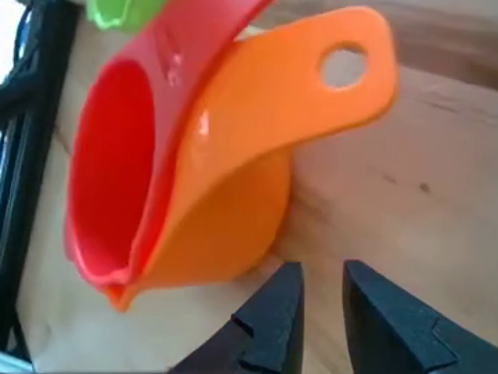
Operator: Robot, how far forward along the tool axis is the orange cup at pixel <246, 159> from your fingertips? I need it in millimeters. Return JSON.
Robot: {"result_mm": 10}
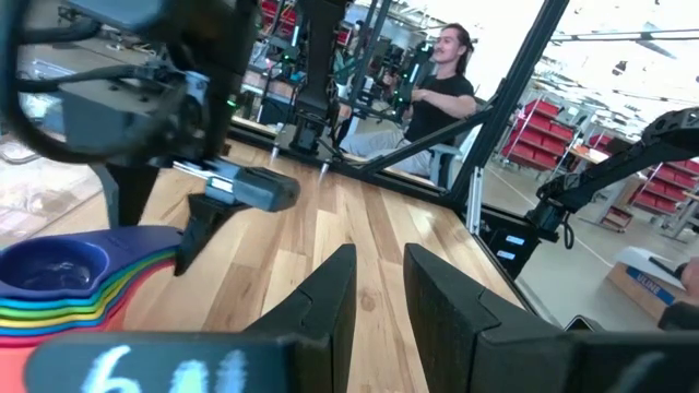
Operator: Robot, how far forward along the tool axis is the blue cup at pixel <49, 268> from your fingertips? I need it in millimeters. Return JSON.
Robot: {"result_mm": 83}
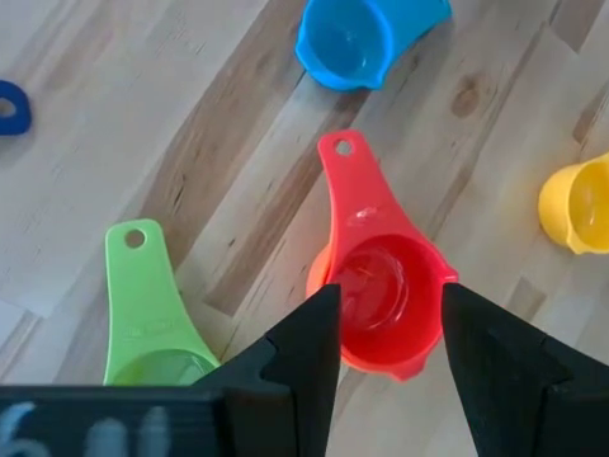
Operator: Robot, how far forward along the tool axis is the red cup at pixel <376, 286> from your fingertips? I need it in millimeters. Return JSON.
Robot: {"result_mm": 148}
